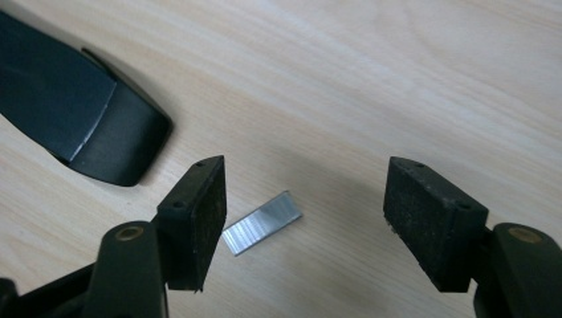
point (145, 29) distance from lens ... 146 mm
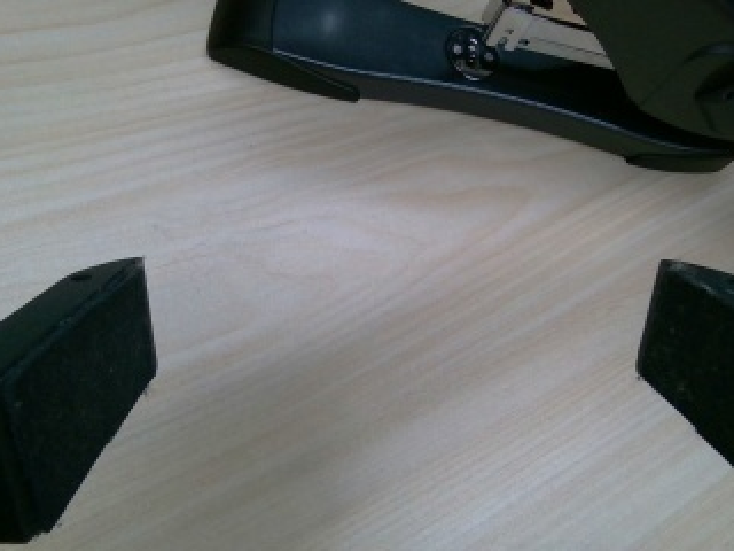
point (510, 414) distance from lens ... 179 mm
